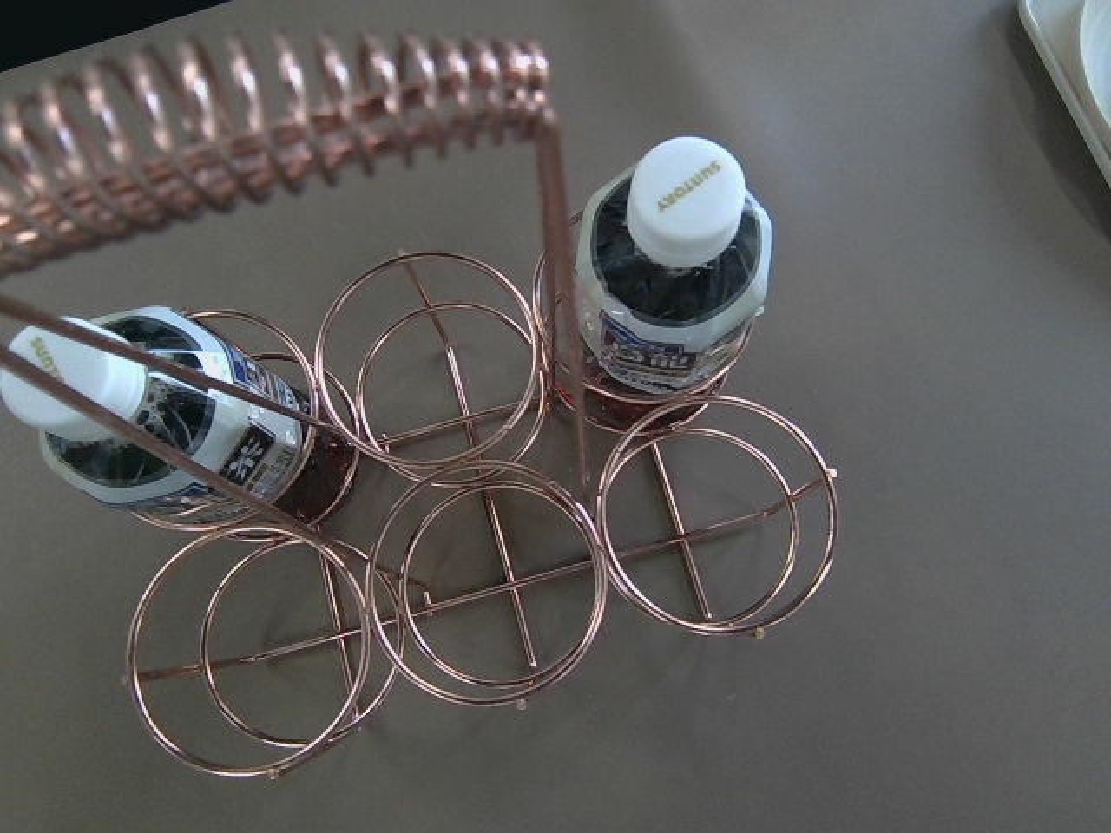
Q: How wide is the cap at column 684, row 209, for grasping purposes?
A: The cap at column 684, row 209: about 3.0cm.
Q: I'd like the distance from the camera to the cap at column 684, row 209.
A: Roughly 21.2cm.
